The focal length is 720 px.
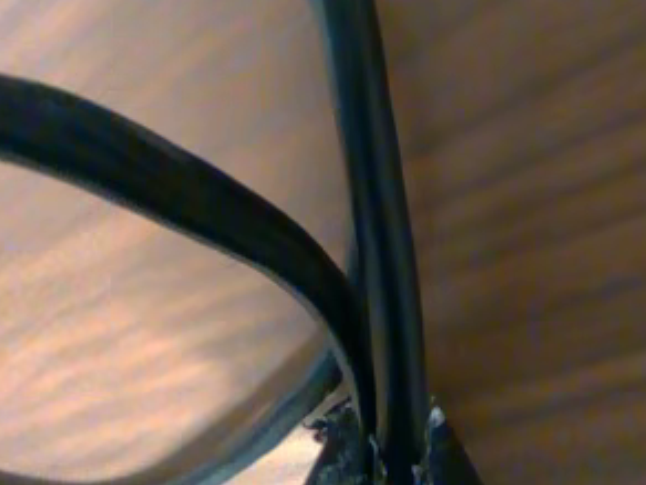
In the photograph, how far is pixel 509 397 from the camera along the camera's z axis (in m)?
0.09

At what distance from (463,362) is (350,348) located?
0.051ft

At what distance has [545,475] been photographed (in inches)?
3.60

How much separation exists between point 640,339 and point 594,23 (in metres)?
0.04

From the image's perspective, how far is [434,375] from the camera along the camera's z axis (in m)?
0.10

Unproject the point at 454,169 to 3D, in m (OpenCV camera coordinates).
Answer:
(0.017, -0.009, 0.089)

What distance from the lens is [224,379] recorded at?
11.2 cm

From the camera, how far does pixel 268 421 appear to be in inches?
4.20

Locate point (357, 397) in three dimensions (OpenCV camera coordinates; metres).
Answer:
(0.004, 0.019, 0.090)

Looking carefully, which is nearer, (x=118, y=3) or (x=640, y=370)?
(x=640, y=370)

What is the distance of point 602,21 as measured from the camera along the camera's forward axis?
0.256ft

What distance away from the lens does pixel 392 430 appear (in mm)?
86

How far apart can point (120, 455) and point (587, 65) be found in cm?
9.6

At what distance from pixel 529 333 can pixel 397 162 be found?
0.089 feet

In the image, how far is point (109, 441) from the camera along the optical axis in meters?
0.12

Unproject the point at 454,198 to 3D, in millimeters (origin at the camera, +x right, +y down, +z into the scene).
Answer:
(17, -6, 90)

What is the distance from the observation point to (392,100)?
0.299 feet

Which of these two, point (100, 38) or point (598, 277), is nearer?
point (598, 277)

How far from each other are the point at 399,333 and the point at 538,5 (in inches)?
1.65
